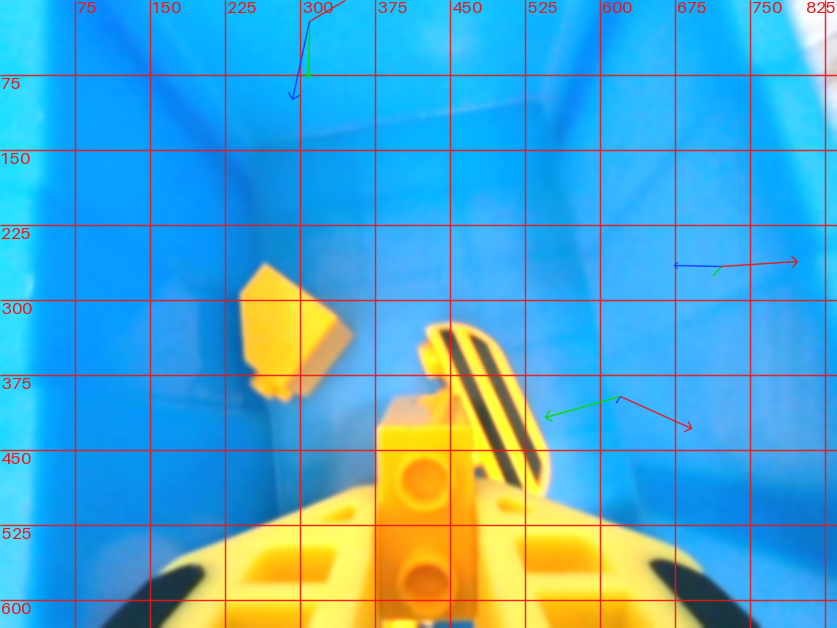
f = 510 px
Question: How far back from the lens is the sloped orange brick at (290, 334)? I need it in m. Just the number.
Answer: 0.164

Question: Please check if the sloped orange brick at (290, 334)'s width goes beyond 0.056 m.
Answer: no

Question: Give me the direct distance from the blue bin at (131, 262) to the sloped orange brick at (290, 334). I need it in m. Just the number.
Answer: 0.055

